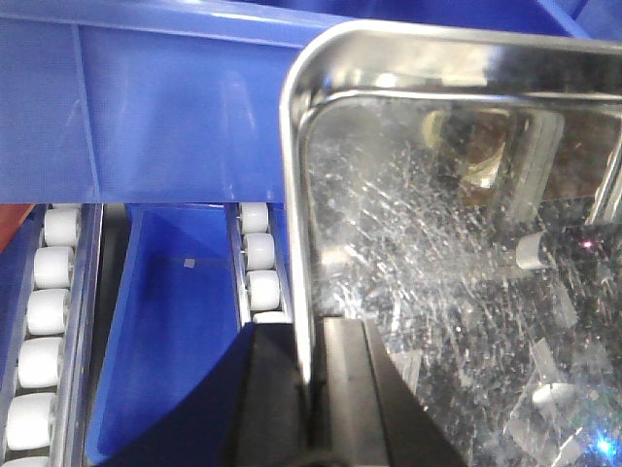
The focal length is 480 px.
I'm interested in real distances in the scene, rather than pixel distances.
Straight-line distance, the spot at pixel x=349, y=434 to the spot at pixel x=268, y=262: 36.1 cm.
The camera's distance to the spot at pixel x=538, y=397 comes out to 18.3 cm.
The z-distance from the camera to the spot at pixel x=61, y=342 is 31.2 cm.
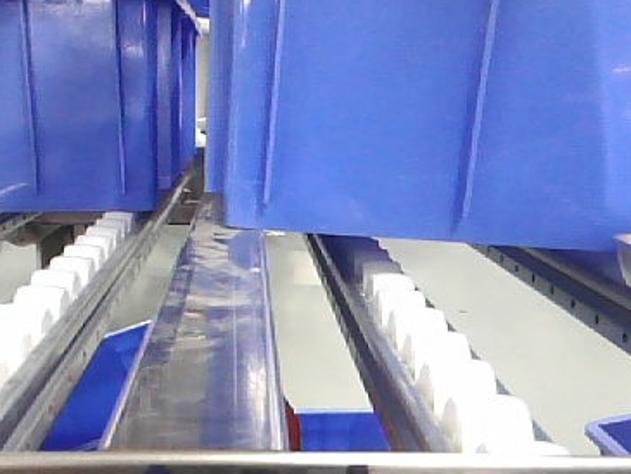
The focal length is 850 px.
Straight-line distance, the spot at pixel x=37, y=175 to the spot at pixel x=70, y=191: 2.6 cm.
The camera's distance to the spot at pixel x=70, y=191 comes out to 64.0 cm.
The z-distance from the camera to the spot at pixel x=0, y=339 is 35.1 cm.
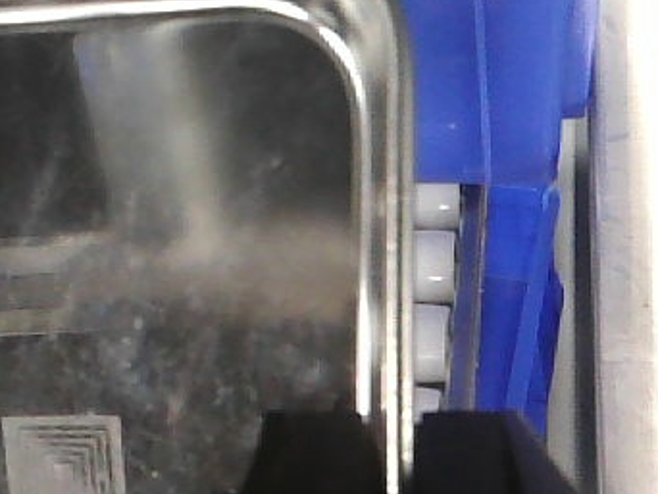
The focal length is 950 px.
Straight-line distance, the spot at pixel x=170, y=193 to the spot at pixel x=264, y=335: 3.7 cm.
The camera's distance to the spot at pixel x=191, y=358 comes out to 19.8 cm.
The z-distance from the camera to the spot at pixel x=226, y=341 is 19.6 cm.
